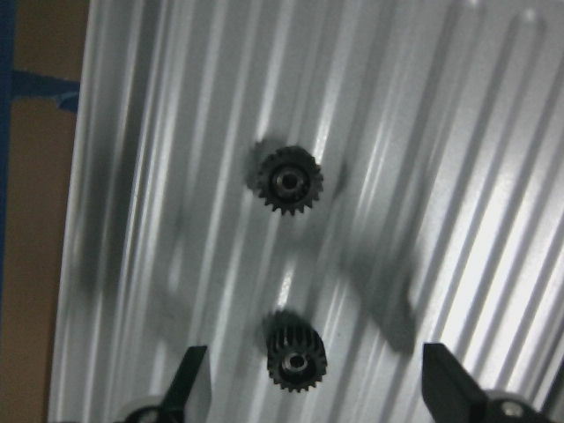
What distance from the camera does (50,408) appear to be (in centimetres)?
16.2

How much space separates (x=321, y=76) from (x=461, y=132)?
5.1cm

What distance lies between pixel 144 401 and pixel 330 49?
0.484 ft

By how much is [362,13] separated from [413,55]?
0.83 inches

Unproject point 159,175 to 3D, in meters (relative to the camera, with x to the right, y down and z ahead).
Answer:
(-0.043, -0.012, 0.140)

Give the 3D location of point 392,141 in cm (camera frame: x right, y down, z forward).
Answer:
(3.7, -2.4, 13.8)

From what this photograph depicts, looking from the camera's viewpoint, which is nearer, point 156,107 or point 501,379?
point 156,107

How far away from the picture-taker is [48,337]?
15.6 cm

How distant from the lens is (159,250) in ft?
0.48

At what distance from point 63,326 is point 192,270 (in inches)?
2.12

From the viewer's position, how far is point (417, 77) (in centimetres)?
13.4

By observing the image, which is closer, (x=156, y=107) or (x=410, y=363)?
(x=156, y=107)

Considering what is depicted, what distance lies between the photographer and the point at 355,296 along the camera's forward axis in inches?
5.97

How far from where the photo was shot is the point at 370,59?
0.13 m

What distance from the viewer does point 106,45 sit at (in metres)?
0.13

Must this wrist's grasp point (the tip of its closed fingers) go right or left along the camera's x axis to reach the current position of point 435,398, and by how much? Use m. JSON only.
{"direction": "right", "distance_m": 0.039}

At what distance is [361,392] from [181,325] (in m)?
0.07

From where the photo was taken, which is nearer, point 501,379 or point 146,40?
point 146,40

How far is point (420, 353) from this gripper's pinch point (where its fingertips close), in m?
0.04

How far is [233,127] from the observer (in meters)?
0.14

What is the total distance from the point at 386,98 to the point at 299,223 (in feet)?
0.17

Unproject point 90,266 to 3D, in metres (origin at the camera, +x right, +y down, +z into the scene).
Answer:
(-0.070, 0.020, 0.147)

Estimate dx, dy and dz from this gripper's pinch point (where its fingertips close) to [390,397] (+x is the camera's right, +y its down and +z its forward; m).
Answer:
(0.031, 0.016, 0.002)

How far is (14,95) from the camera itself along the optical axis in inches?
5.35
